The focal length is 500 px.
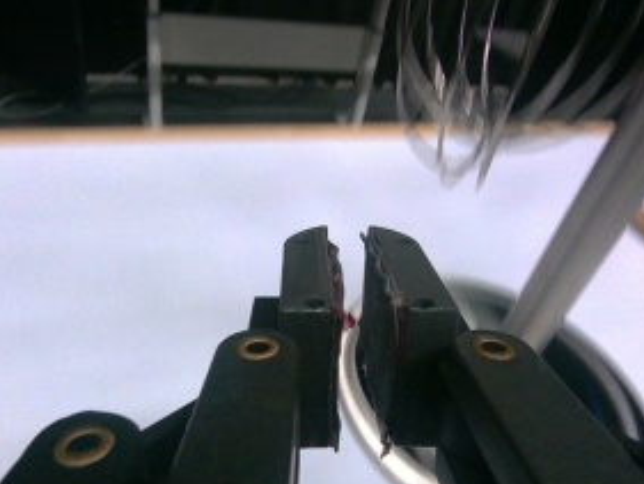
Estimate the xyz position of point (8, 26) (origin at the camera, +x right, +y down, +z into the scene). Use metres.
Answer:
(-0.970, -0.665, 1.501)

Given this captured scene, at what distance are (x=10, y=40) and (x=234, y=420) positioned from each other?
187.3 cm

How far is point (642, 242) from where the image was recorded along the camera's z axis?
37.2 centimetres

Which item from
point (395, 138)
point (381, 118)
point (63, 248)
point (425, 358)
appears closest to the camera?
point (425, 358)

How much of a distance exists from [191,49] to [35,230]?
142.2cm

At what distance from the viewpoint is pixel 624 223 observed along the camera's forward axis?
172 mm

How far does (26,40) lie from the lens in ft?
4.868

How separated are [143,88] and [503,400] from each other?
2128 millimetres

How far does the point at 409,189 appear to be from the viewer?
1.219ft

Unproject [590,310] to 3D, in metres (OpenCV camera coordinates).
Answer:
(0.155, 0.040, 0.293)

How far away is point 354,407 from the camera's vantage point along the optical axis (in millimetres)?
206

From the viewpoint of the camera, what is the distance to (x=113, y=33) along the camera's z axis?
1.803m

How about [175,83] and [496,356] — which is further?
[175,83]

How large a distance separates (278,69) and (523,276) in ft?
4.936

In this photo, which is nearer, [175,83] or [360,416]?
[360,416]

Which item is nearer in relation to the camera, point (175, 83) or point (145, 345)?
point (145, 345)

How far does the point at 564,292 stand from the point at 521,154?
30.4cm

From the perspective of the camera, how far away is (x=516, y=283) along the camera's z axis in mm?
301

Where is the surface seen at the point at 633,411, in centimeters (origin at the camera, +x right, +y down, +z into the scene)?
(14.3, 7.8, 23.1)

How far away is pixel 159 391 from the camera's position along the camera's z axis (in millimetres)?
197

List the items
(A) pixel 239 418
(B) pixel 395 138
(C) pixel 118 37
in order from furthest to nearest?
(C) pixel 118 37
(B) pixel 395 138
(A) pixel 239 418

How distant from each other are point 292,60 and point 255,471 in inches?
68.06

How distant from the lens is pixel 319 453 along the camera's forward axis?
0.619 feet
